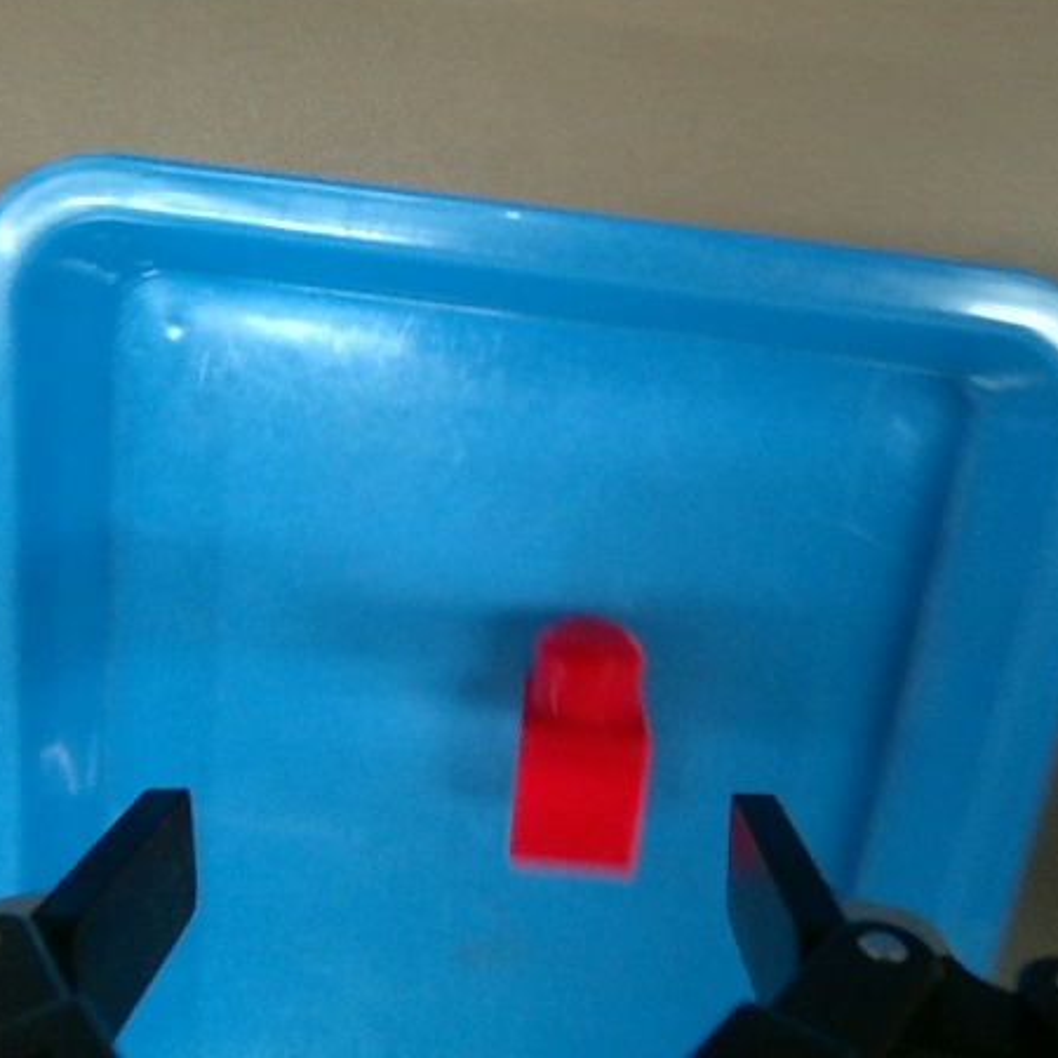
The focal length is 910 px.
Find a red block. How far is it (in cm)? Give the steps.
Position in the image: (586, 746)
Opposite edges: (570, 869), (598, 619)
Apparent size = √((598 − 570)² + (869 − 619)²) = 252 px
Physical size ≈ 6.0 cm
Distance = focal length × physical size ÷ apparent size = 910 × 6.0 ÷ 252 = 21.7 cm
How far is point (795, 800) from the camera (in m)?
0.250
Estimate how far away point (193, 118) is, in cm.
21.6
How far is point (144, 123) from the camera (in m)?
0.217
